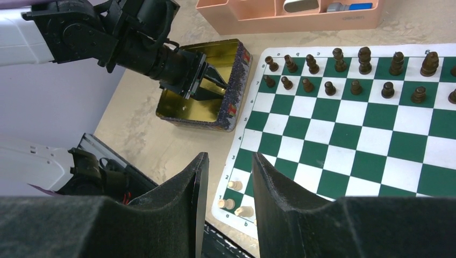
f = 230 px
<question>the board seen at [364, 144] less than 0.1 m from the end effector fingertips
Format: JSON</question>
<answer>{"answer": false}</answer>
